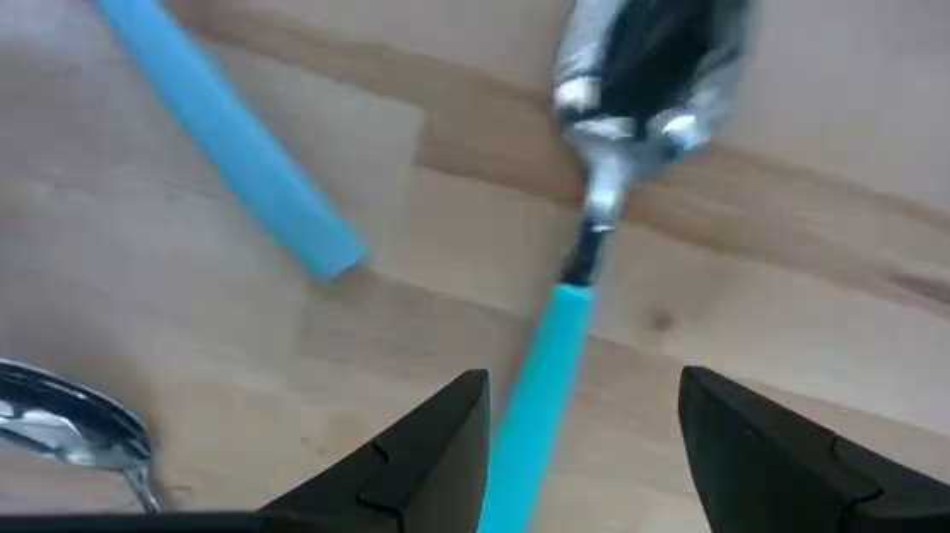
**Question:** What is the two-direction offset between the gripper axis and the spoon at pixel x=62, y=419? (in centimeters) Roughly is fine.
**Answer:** 13 cm to the left and 2 cm down

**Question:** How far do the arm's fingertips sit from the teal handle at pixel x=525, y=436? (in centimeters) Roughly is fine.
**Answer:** 5 cm

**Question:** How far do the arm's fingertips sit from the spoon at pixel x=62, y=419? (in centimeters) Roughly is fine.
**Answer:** 14 cm

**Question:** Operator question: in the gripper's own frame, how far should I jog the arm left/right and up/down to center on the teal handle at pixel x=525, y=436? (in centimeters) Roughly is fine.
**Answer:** 2 cm to the left and 3 cm down

